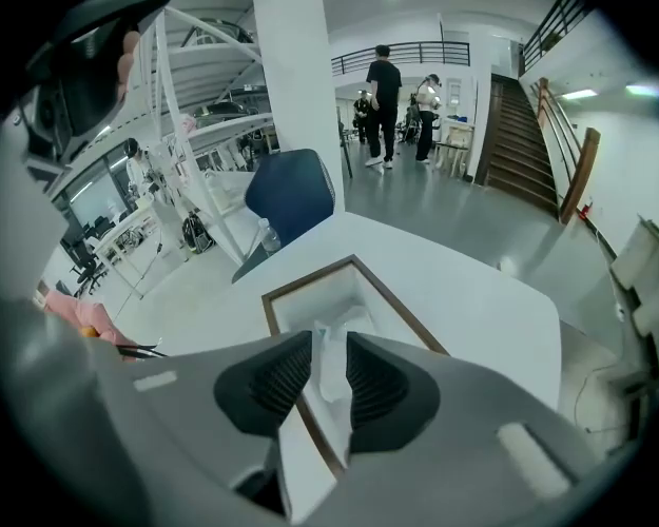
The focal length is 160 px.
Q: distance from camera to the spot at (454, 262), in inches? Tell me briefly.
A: In camera coordinates, the spot at (454, 262) has a depth of 11.1 inches.
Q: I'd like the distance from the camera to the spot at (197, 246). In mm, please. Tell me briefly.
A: From the lens, the spot at (197, 246) is about 1488 millimeters away.
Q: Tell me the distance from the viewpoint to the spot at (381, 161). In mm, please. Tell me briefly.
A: The estimated depth of the spot at (381, 161) from the camera is 2193 millimeters.
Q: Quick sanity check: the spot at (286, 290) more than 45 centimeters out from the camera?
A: No
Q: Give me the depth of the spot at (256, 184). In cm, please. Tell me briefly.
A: From where the picture was taken, the spot at (256, 184) is about 67.9 centimeters away.
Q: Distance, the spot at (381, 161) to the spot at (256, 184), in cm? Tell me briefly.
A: The spot at (381, 161) and the spot at (256, 184) sit about 228.5 centimeters from each other.
